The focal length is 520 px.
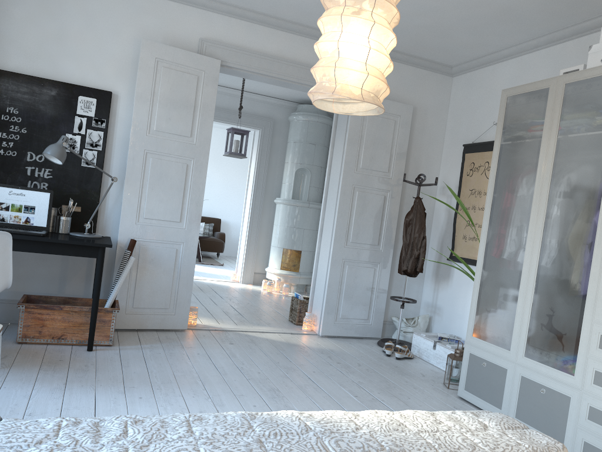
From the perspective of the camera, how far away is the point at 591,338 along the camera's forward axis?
2777 millimetres

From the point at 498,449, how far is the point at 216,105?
6.87 meters

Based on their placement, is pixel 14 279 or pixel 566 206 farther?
pixel 566 206

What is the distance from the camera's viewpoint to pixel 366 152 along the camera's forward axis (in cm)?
500

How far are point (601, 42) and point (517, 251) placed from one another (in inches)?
115

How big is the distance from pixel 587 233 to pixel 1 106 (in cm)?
505

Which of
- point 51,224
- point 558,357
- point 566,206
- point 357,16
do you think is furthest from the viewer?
point 566,206

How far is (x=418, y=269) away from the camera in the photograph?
4.81 m

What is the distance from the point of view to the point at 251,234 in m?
7.83

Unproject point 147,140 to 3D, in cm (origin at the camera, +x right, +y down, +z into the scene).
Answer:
(-124, -77, 420)

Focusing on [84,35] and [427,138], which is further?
[427,138]

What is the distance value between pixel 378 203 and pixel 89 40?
2.89 meters

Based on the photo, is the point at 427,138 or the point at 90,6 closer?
the point at 90,6

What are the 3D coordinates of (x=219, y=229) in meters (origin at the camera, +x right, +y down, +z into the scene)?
(-1.79, -0.14, 11.47)

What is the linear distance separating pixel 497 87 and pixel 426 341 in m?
2.39

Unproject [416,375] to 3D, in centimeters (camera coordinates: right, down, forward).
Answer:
(91, 110, 411)

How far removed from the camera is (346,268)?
16.5 ft

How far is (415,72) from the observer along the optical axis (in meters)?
5.22

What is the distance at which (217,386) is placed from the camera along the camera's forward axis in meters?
3.26

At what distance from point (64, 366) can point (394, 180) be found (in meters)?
3.34

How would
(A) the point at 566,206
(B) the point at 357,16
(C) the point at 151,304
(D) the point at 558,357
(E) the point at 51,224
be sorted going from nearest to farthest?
1. (B) the point at 357,16
2. (E) the point at 51,224
3. (C) the point at 151,304
4. (D) the point at 558,357
5. (A) the point at 566,206

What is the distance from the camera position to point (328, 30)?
81.5 inches

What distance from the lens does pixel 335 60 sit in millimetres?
2015
